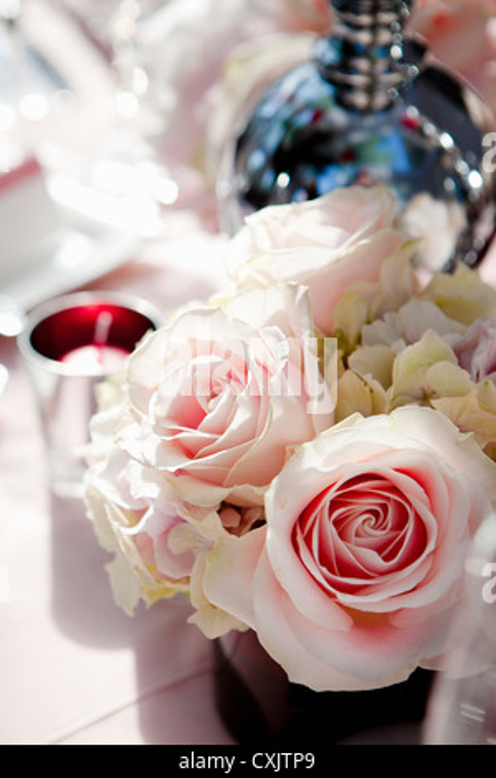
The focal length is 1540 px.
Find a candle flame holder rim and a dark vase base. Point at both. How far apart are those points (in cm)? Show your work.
Candle flame holder rim: at (76, 305), depth ≈ 63.4 cm
Dark vase base: at (300, 705), depth ≈ 49.5 cm
Gap across the image ≈ 16.2 cm
Depth gap = 63.4 − 49.5 = 13.9 cm
Straight-line distance = √(gap across the image² + depth gap²) = √(16.2² + 13.9²) = 21.3 cm
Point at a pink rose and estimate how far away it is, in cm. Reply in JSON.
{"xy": [224, 396], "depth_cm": 44.2}
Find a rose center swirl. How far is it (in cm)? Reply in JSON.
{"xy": [359, 533], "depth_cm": 44.2}
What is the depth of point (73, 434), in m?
0.621
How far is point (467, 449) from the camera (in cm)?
43.0
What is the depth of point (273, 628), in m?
0.430
